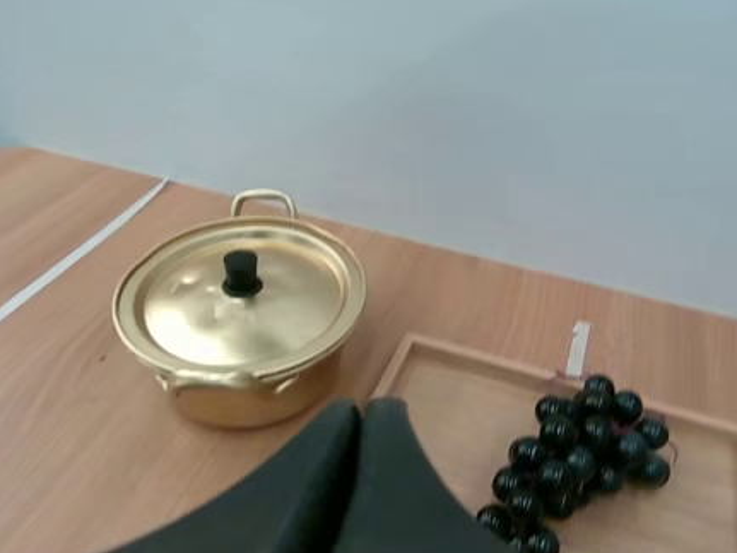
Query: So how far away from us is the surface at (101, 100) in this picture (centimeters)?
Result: 69.2
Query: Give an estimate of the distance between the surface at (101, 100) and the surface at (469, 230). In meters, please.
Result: 0.395
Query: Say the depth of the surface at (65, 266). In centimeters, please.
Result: 60.9
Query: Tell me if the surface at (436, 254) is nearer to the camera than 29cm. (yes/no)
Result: No
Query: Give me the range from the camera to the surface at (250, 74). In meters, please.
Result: 0.603
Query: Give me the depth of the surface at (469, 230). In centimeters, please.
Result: 61.4
